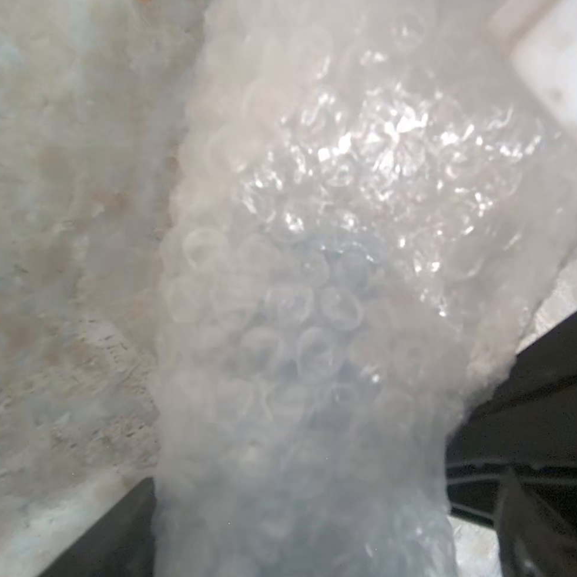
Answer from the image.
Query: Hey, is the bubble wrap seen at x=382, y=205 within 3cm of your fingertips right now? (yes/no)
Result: No
